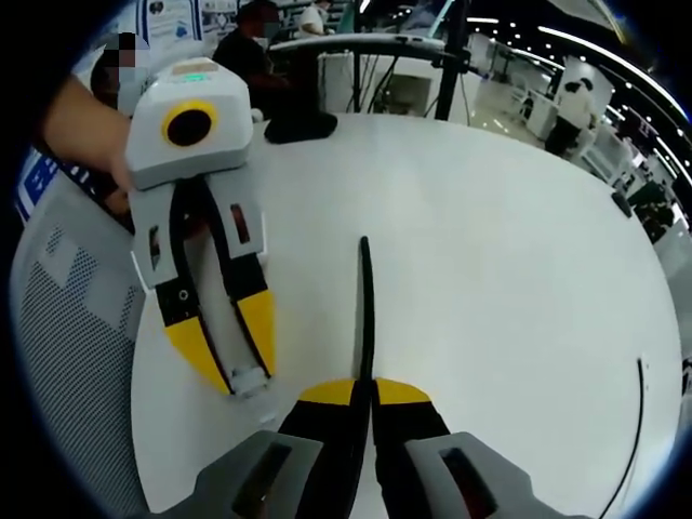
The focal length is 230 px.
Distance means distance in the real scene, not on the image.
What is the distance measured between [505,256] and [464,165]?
13.8cm

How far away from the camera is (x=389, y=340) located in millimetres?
135

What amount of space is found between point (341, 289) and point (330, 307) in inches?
0.59

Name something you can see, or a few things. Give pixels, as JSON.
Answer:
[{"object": "black cable", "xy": [364, 314]}]

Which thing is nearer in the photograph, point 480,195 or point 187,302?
point 187,302

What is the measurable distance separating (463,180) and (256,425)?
291 millimetres

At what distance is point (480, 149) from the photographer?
27.4 centimetres

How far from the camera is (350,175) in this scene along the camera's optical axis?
8.57 inches

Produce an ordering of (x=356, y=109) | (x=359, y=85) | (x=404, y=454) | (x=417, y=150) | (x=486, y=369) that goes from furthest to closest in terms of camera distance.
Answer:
(x=356, y=109) → (x=359, y=85) → (x=417, y=150) → (x=486, y=369) → (x=404, y=454)

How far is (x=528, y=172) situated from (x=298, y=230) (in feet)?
1.140

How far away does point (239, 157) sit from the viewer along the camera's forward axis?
4.30 inches

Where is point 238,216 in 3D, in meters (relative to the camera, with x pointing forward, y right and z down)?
(0.118, -0.068, -0.030)

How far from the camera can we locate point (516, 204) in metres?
0.211

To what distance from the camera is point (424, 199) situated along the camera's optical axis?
202mm

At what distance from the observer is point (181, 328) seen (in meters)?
0.089

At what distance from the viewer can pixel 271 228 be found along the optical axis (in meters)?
0.179

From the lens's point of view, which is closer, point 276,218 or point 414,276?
point 414,276

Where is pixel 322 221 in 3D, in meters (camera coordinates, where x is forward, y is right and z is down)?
(0.184, -0.028, -0.040)
